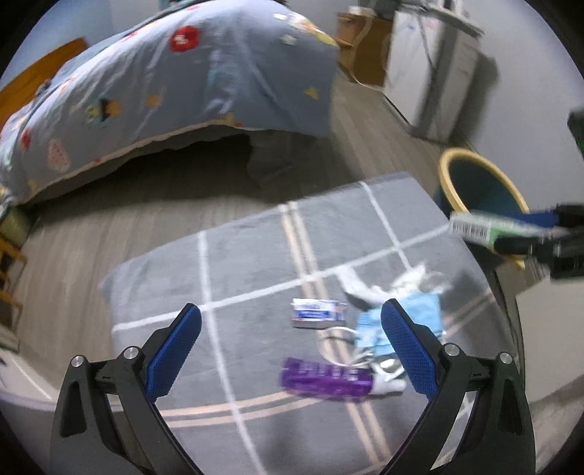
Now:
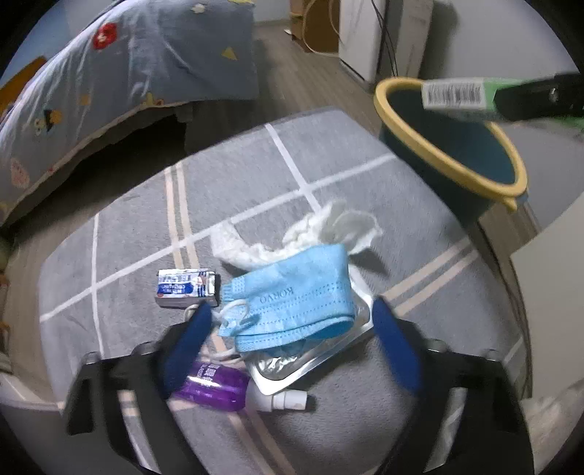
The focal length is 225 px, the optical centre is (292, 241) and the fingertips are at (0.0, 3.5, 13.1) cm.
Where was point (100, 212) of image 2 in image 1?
[205, 232]
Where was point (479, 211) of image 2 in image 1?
[496, 263]
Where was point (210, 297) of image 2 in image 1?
[343, 321]
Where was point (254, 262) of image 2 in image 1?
[379, 299]
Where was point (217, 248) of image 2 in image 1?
[349, 287]
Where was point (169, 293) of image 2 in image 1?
[309, 318]
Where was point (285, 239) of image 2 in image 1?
[394, 284]
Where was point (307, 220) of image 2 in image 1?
[409, 274]
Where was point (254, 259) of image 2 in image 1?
[380, 298]
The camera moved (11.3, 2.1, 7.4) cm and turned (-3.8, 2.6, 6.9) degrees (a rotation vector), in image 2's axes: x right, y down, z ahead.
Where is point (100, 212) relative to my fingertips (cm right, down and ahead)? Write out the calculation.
Same point in image 1: (205, 232)
Lens distortion: too large to triangulate
Depth ≈ 20.8 cm
Right of the camera ≈ -24.6 cm
Down from the camera ≈ -3.8 cm
Offset = (right, down, depth) − fingertips = (-24.6, -3.8, 20.8) − (0.0, 3.5, 13.1) = (-24.6, -7.3, 7.7) cm
Would the fingertips close on that exact spot? no
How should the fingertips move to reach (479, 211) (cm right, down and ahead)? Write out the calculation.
Same point in image 1: (496, 263)
Lens distortion: too large to triangulate
Depth ≈ 21.1 cm
Right of the camera ≈ 23.7 cm
Down from the camera ≈ -3.8 cm
Offset = (right, down, depth) − fingertips = (23.7, -3.8, 21.1) − (0.0, 3.5, 13.1) = (23.7, -7.3, 8.0) cm
Would the fingertips close on that exact spot? no
